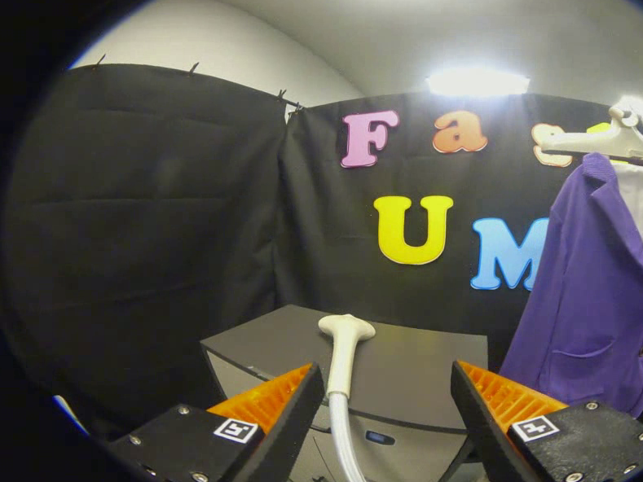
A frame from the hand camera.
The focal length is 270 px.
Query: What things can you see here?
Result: Two gripper fingers with orange pads, a white T-shaped handle, a grey-topped cabinet, a purple garment on a white hanger, colorful letters, a black curtain and a ceiling light.
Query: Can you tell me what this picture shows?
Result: A robot gripper's view of a grey-topped cabinet in front of a black curtain with colorful letters on it, with a purple garment hanging on the right and a white T-shaped handle in the middle.
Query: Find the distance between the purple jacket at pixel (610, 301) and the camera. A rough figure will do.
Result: 22 centimetres
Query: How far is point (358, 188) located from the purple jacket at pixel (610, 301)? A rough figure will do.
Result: 100 centimetres
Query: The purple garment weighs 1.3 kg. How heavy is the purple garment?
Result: The purple garment weighs 1.3 kg.
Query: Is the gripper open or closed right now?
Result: It's open.
